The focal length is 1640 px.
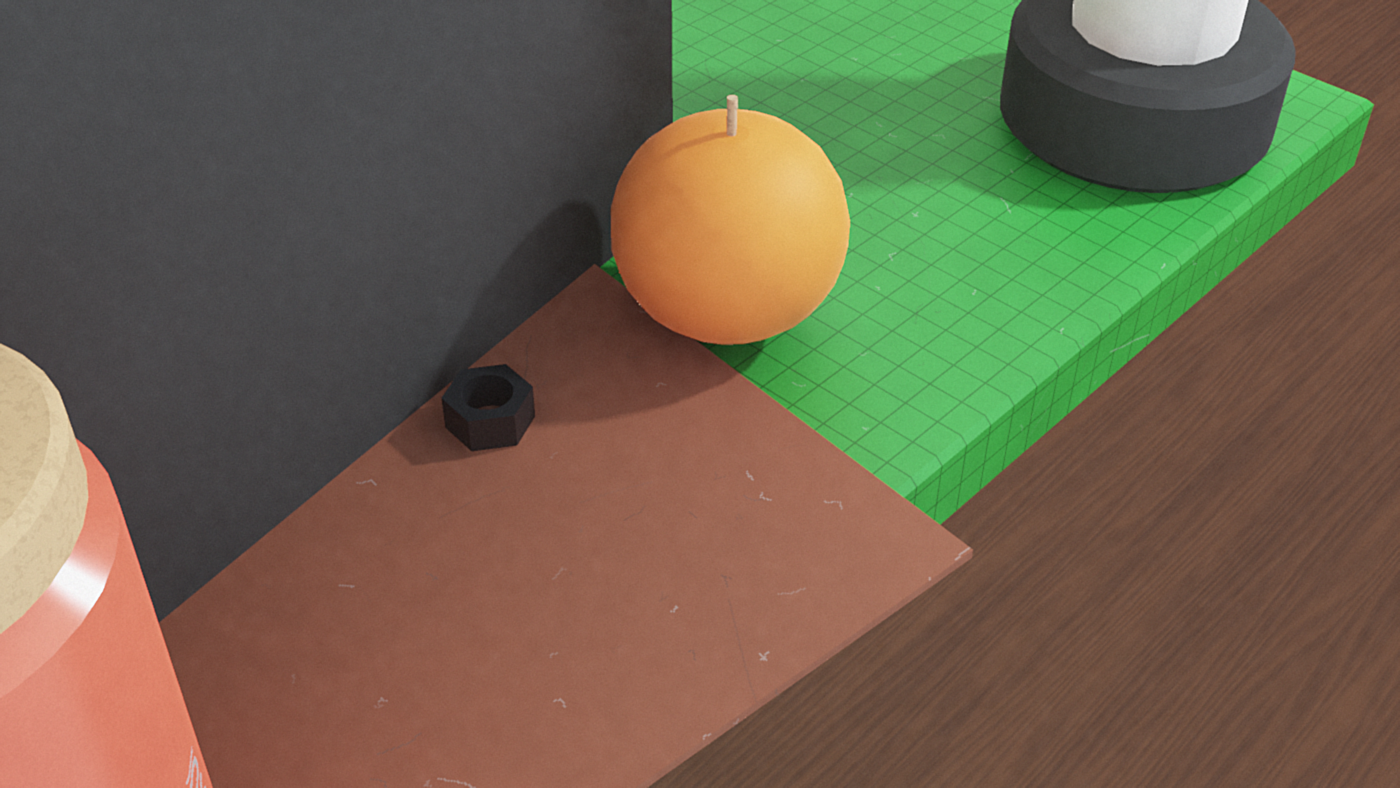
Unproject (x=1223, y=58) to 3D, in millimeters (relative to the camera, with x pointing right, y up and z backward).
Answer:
(152, 97, -474)

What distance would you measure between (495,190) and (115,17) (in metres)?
0.13

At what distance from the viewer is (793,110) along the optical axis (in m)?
0.52

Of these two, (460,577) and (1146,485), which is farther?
(1146,485)

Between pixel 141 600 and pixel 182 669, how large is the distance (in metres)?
0.10

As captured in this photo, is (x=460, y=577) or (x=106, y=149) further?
(x=460, y=577)

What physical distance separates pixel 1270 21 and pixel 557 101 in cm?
22.6

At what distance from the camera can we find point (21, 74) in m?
0.27

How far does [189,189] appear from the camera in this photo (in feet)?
1.03

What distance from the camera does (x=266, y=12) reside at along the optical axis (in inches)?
12.30

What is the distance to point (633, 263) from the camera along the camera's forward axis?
0.40 metres

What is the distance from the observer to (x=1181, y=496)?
5.087 ft

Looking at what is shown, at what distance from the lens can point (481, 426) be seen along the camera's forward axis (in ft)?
1.28

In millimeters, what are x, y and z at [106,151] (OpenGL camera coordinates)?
(-106, 43, -293)

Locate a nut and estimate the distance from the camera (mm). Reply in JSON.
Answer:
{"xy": [488, 393], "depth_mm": 406}

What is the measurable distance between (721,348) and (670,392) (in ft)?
0.08

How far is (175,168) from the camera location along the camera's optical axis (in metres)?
0.31

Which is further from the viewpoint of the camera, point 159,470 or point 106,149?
point 159,470
